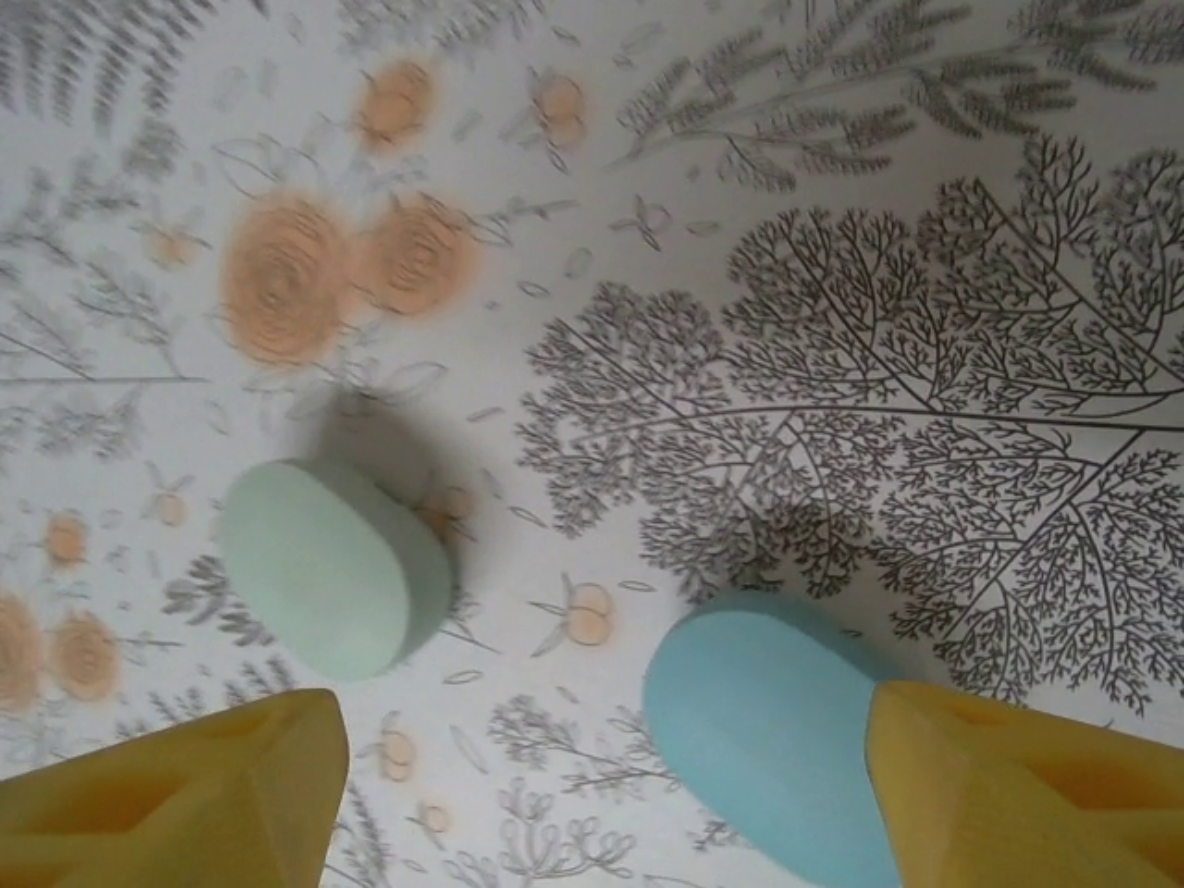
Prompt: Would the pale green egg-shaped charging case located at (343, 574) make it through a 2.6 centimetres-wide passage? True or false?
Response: False.

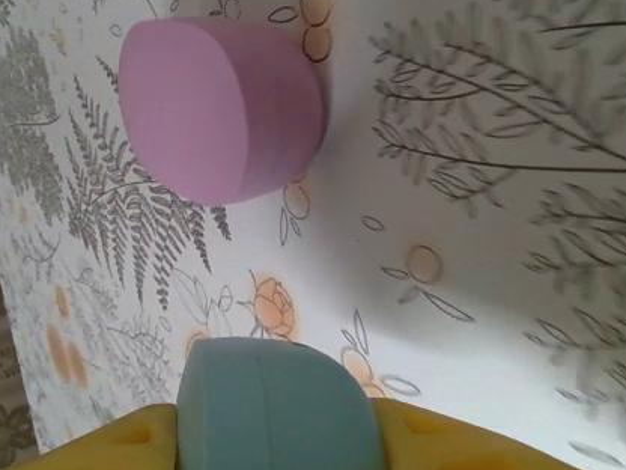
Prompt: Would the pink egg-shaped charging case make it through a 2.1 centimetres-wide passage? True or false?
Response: False.

